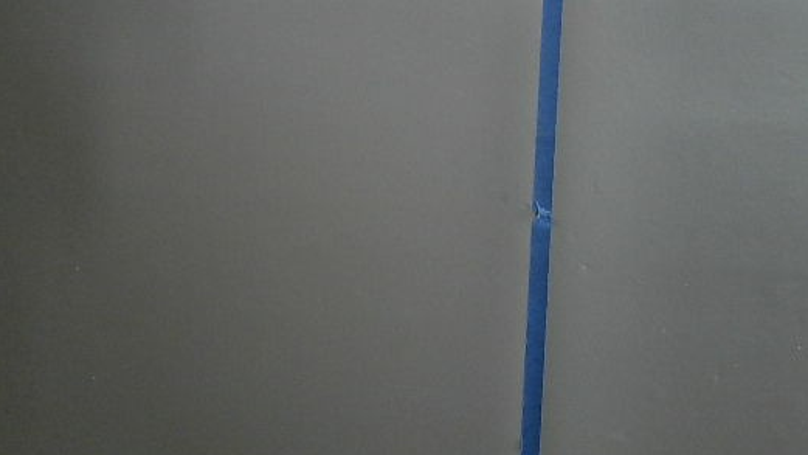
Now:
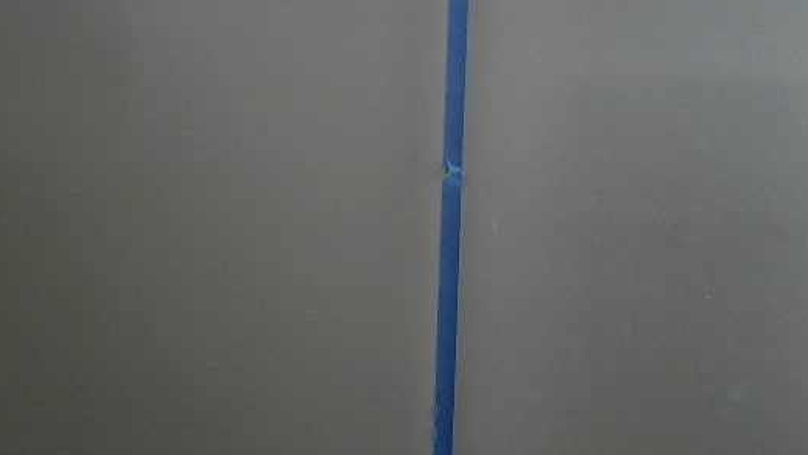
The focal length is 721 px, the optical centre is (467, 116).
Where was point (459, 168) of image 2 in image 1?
[549, 210]
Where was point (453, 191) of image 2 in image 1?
[542, 233]
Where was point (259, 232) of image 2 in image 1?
[358, 266]
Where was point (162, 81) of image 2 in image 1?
[272, 123]
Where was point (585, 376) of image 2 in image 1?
[671, 420]
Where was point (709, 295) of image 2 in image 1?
[801, 345]
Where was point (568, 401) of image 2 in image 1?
[653, 443]
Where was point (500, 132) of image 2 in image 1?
[589, 176]
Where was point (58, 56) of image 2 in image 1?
[180, 99]
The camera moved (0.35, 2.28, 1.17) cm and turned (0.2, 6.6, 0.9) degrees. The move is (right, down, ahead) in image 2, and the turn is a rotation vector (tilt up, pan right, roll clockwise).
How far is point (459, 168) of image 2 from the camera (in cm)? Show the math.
Match in image 1: (549, 210)
Lens distortion: small
With the camera's turn undone = (549, 210) rotated by (-0.2, -6.6, -0.9) degrees = (467, 211)
Shift in y = 211 - 168 = 43 px
Pixels from centre = 211 - 116 = 95 px
Depth = (focal length · move down - pixels from centre · move ahead) / shift = (721 · 2.28 - 95 · 1.17) / 43 = (1643.88 - 111.15) / 43 = 1532.73 / 43 = 35.6 cm
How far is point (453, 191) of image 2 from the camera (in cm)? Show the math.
Match in image 1: (542, 233)
Lens distortion: small
With the camera's turn undone = (542, 233) rotated by (-0.2, -6.6, -0.9) degrees = (461, 234)
Shift in y = 234 - 191 = 43 px
Pixels from centre = 234 - 116 = 118 px
Depth = (focal length · move down - pixels from centre · move ahead) / shift = (721 · 2.28 - 118 · 1.17) / 43 = (1643.88 - 138.06) / 43 = 1505.82 / 43 = 35.0 cm
